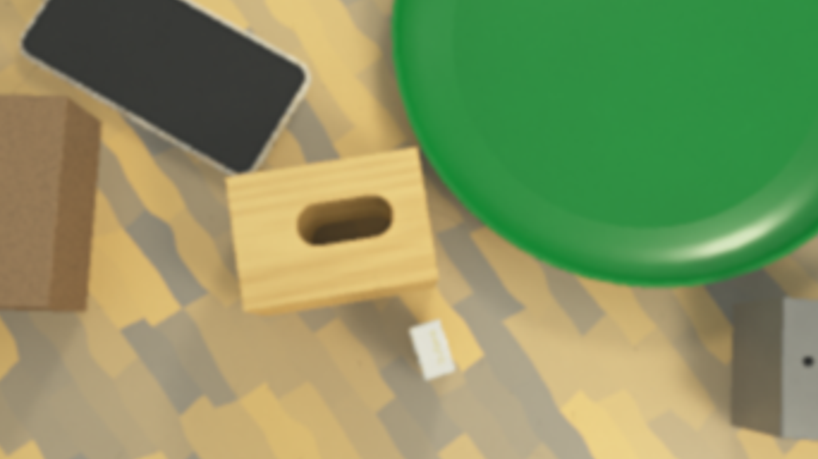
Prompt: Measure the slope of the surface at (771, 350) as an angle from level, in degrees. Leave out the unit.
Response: 89

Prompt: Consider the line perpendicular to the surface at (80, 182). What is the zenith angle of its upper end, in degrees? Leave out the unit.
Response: 90

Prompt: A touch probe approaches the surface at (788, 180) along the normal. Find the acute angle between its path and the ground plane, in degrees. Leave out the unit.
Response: 74

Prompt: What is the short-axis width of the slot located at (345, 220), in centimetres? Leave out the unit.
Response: 2.0

